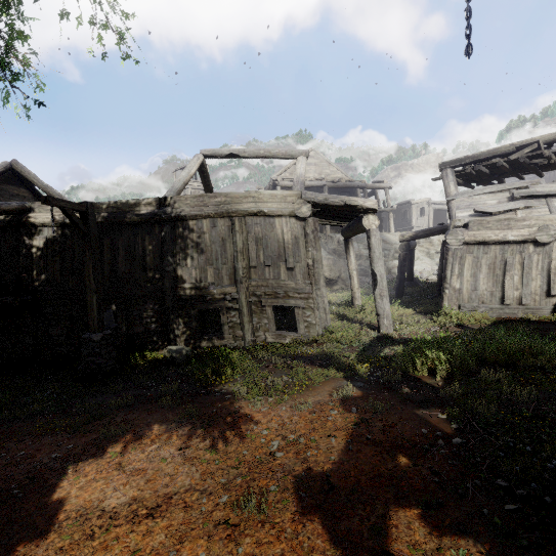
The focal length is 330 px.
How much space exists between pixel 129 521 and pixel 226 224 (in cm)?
854

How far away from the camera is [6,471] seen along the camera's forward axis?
15.6 feet

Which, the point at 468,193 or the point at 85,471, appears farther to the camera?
the point at 468,193

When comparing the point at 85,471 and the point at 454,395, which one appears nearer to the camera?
the point at 85,471

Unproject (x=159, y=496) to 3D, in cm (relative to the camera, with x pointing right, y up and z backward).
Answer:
(-143, -263, -387)

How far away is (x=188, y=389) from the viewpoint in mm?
7364

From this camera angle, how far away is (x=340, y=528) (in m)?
3.07

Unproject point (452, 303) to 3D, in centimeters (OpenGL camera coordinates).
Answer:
(606, -90, -1132)

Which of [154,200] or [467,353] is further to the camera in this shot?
[154,200]

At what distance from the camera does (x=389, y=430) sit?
476 cm

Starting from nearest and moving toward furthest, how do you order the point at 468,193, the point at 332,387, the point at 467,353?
the point at 332,387 → the point at 467,353 → the point at 468,193

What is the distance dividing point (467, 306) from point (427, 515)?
32.0ft

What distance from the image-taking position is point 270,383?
23.3 feet

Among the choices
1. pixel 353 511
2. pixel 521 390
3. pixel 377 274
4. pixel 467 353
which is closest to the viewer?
pixel 353 511

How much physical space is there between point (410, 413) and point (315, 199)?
7.16 m

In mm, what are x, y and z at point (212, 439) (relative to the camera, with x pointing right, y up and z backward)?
(-1015, -2511, -5013)

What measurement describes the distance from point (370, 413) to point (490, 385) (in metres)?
2.45

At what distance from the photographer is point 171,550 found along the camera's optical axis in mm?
3068

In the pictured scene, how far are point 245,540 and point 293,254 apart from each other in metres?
8.33

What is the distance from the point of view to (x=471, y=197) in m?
12.4

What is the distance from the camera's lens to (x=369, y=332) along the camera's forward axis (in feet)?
33.8

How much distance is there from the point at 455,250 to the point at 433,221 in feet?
97.0

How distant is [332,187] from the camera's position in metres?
31.4
